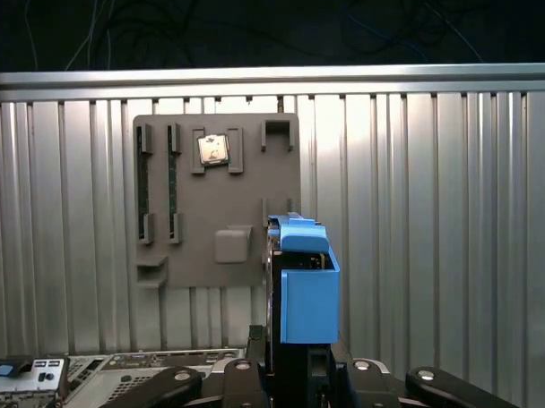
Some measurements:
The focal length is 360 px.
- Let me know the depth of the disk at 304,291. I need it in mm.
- 113 mm
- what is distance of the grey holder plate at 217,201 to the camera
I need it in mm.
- 446 mm
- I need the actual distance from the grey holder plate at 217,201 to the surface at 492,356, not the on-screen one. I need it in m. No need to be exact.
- 0.42 m
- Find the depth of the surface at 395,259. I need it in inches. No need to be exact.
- 18 in
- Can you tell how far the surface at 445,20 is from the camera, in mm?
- 1292 mm
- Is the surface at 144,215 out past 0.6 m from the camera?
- No
